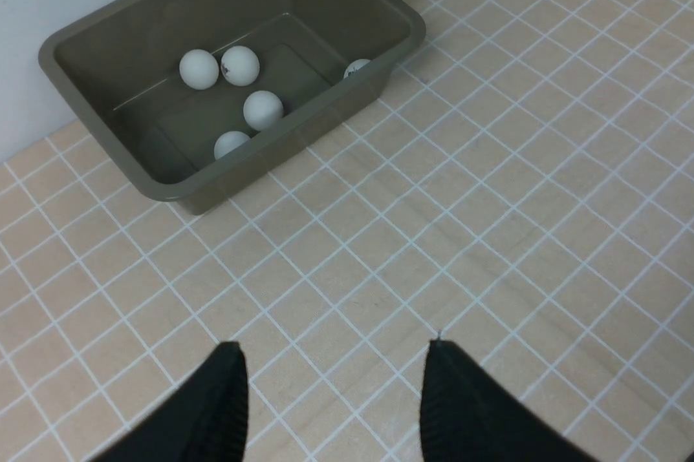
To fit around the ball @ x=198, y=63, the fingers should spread 3.9 cm.
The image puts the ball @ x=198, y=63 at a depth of 60.2 cm.
